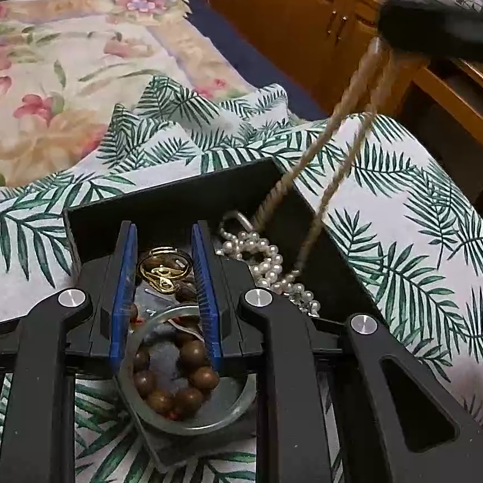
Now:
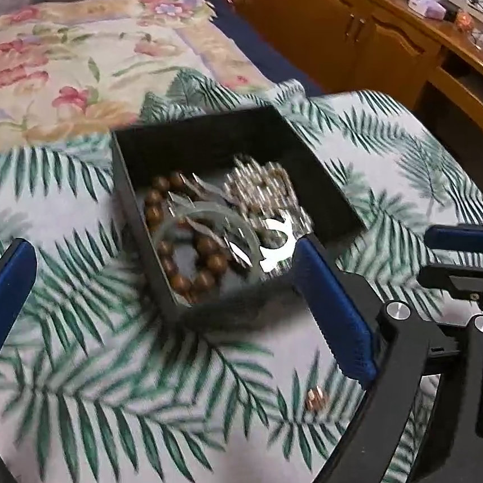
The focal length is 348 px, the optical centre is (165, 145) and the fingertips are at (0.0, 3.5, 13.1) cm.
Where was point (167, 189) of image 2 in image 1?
[140, 269]
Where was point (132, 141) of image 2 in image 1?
[94, 215]
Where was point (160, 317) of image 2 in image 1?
[139, 435]
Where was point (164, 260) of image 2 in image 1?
[139, 375]
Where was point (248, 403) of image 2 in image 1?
out of view
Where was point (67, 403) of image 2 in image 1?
out of view
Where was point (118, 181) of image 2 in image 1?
[76, 262]
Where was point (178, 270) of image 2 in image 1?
[157, 381]
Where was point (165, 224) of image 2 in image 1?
[139, 330]
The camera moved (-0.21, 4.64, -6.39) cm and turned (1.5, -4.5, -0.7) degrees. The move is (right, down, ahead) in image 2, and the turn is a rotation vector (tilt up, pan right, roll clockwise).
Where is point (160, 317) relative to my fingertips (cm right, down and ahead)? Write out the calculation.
Match in image 1: (139, 435)
Lens distortion: too large to triangulate
Estimated depth ≈ 18.8 cm
Right of the camera ≈ -0.3 cm
Down from the camera ≈ 10.2 cm
Offset = (right, down, depth) - fingertips = (-0.3, 10.2, 18.8) - (0.0, 3.5, 13.1) = (-0.3, 6.7, 5.7) cm
Between the fingers? no
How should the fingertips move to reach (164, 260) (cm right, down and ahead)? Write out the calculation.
Match in image 1: (139, 375)
Lens distortion: too large to triangulate
Estimated depth ≈ 21.1 cm
Right of the camera ≈ -0.1 cm
Down from the camera ≈ 7.2 cm
Offset = (right, down, depth) - fingertips = (-0.1, 7.2, 21.1) - (0.0, 3.5, 13.1) = (-0.1, 3.7, 8.0) cm
Between the fingers? no
